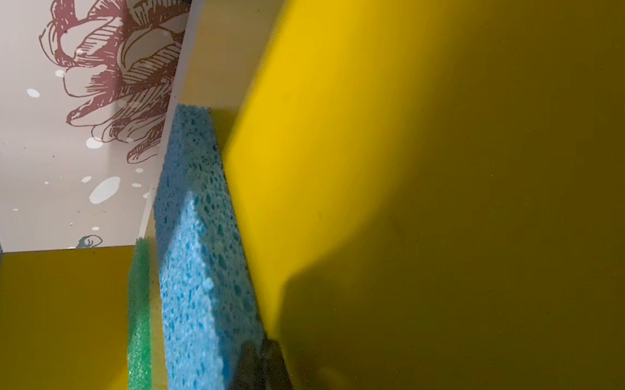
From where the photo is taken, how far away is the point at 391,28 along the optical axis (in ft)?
0.23

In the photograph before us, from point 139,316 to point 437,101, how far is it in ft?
0.69

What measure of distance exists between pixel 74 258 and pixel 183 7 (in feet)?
0.77

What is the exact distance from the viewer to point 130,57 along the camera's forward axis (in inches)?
12.59

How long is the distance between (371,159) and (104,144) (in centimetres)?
41.1

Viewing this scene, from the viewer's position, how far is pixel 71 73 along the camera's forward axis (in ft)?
1.03

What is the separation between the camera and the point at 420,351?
68 millimetres

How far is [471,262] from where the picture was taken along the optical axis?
59 millimetres

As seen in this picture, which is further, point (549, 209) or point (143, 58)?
point (143, 58)

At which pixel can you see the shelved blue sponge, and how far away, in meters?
(196, 279), 0.128 meters

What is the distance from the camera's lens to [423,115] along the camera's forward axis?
65 millimetres

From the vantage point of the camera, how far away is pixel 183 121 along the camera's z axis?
155mm

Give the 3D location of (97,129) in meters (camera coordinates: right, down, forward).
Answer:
(-0.240, -0.068, 0.375)

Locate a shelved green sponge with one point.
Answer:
(140, 365)

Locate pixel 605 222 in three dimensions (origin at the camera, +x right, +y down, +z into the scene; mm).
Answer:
(31, 2, 46)

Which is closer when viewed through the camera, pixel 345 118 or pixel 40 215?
pixel 345 118

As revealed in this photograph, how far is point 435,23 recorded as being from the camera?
6.2cm

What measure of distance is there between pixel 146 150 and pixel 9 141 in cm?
14.3

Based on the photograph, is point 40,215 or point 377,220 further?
point 40,215
